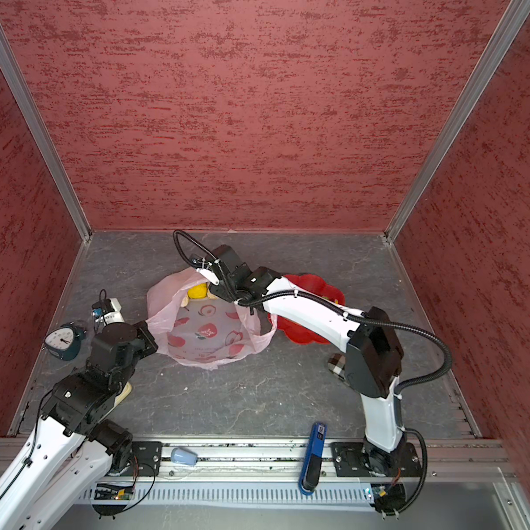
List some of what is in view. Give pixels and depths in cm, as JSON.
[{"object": "blue black handheld device", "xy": [319, 430], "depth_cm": 76.7}, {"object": "green alarm clock", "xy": [60, 340], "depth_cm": 89.7}]
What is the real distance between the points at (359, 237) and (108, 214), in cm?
96.2
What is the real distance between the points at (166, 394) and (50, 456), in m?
0.420
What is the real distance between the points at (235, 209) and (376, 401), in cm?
79.8
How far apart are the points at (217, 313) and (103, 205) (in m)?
0.585
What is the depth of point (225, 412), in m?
0.827
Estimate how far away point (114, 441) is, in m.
0.650
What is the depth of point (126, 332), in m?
0.547
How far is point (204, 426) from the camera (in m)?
0.806
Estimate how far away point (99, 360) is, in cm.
52.2
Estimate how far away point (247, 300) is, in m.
0.630
